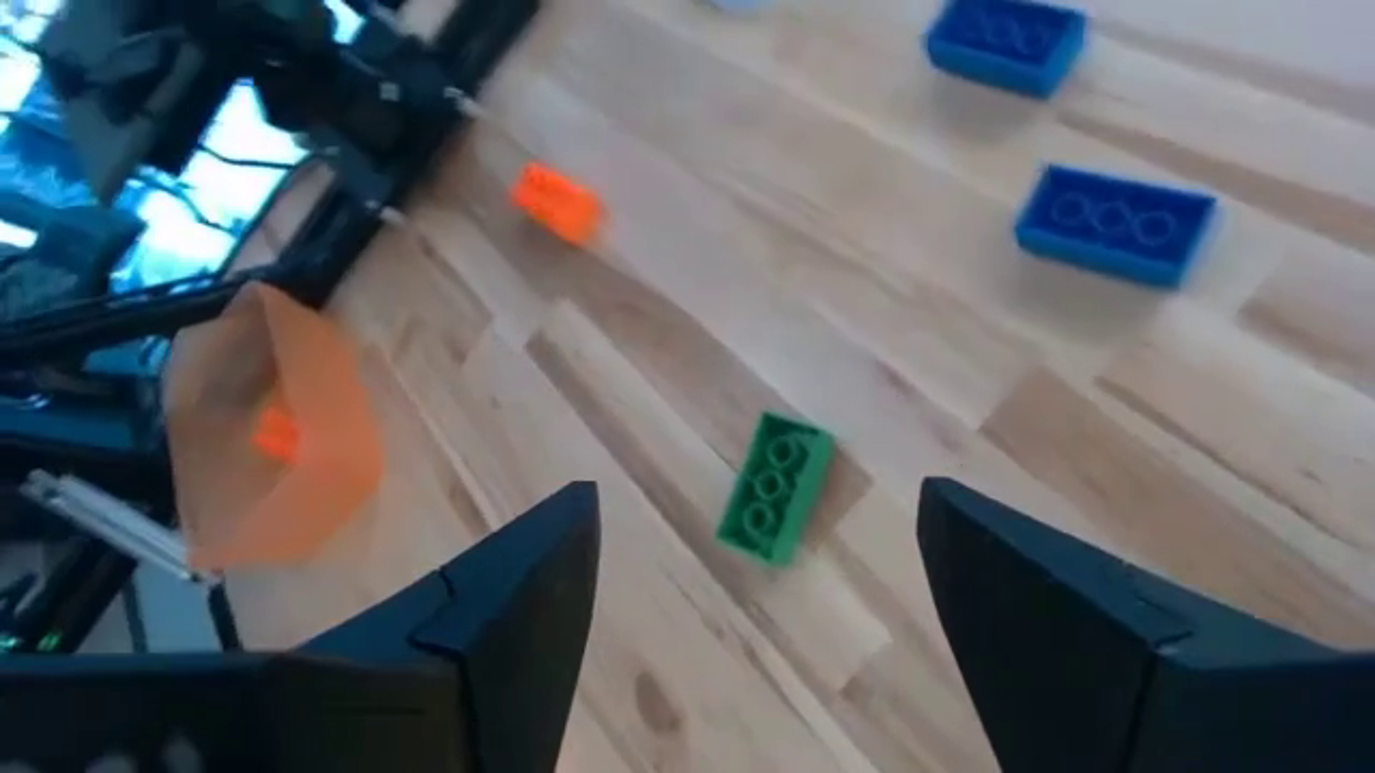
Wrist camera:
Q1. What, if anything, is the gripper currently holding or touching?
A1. Nothing

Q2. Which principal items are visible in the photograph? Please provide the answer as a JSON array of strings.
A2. ["green block", "two blue blocks", "orange block on the table", "orange container with a small orange object inside", "wooden tabletop", "black gripper fingers", "dark equipment in the background"]

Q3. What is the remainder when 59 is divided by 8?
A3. Three

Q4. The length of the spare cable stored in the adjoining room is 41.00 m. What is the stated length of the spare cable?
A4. The stated length of the spare cable is 41.00 m.

Q5. Can I get the width of the green block at (774, 488)? Tell me briefly.
A5. Somewhere near 3.9 centimetres.

Q6. What is the true length of the green block at (774, 488), not its size in pixels? Tell me briefly.
A6. Roughly 6.6 centimetres at its longest.

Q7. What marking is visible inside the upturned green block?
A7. Three circular rings in a row

